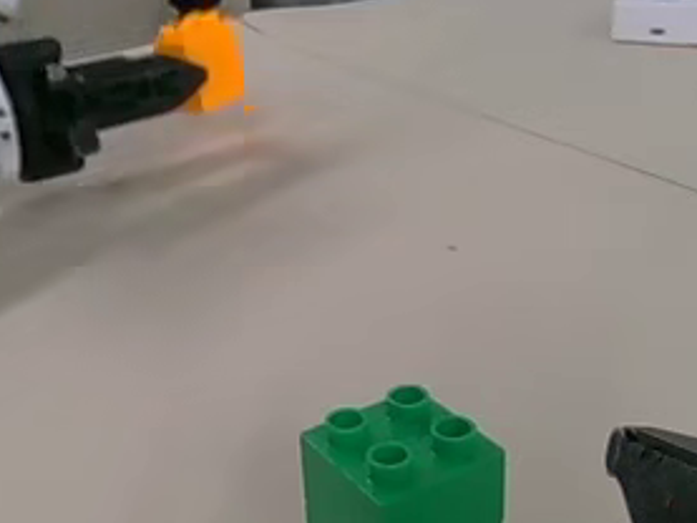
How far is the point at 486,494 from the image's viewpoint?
20.8cm

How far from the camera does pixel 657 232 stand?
0.390 m

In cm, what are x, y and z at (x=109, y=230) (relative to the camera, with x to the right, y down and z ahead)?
(-10.5, -1.4, 43.3)

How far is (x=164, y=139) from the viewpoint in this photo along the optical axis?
54.1cm

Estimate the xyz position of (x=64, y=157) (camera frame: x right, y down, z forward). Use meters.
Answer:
(-0.130, -0.048, 0.454)

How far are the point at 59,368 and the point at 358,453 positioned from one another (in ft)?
0.494

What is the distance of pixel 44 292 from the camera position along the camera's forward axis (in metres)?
0.380

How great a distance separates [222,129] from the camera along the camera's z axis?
0.547 meters

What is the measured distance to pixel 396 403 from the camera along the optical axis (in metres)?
0.218

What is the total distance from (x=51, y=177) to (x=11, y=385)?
8.00 inches

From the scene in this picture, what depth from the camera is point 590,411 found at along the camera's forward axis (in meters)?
0.284

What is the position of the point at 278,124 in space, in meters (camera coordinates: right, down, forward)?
(-0.039, -0.073, 0.550)

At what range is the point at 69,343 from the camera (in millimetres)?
341

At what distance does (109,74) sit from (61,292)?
0.135 m

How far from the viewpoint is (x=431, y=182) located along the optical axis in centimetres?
45.8
